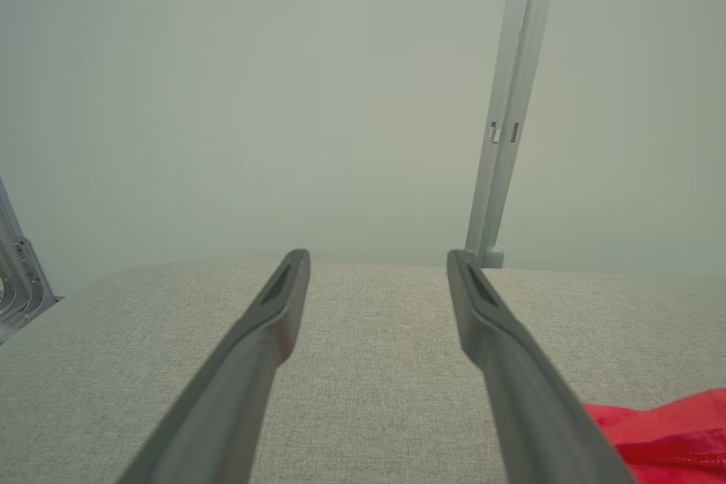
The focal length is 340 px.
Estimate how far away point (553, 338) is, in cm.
29.8
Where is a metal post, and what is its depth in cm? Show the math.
Position in the image: (478, 241)
Endpoints: (484, 128), (520, 134)
Apparent size = √((520 − 484)² + (134 − 128)²) = 36 px
True size ≈ 7.0 cm
Depth = focal length × true size / apparent size = 340 × 7.0 / 36 = 66.1 cm
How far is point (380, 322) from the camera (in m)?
0.310
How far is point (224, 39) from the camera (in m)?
0.557
